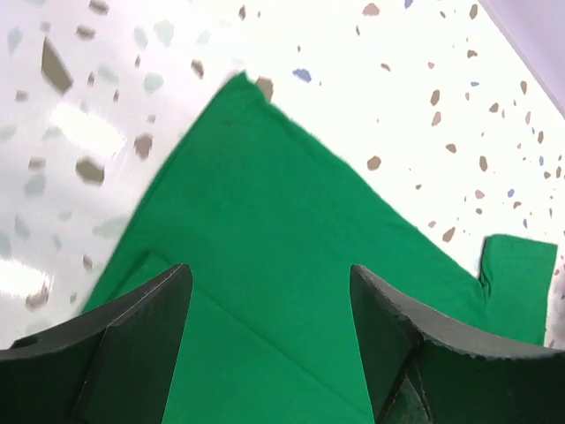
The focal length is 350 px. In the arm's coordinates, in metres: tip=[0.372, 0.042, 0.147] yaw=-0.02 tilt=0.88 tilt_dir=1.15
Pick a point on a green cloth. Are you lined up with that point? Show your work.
Green cloth: at (269, 218)
Where the gripper would land if lowered vertically: (201, 238)
Error right in the image: about 0.057 m
Error up in the image: about 0.014 m
Image right, in the arm's axes = (cos(yaw), sin(yaw)) = (cos(-0.02), sin(-0.02)) = (1.000, -0.020)
Image up, in the arm's axes = (-sin(yaw), cos(yaw)) = (0.020, 1.000)
Move = error right * image right + error up * image up = 0.057 * (1.000, -0.020) + 0.014 * (0.020, 1.000) = (0.057, 0.013) m
Target = tip + move = (0.372, 0.042) + (0.057, 0.013) = (0.429, 0.055) m
Length of the move = sqrt(0.057^2 + 0.013^2) = 0.058 m
Lined up (within 0.02 m)? 0.058 >= 0.02, so no
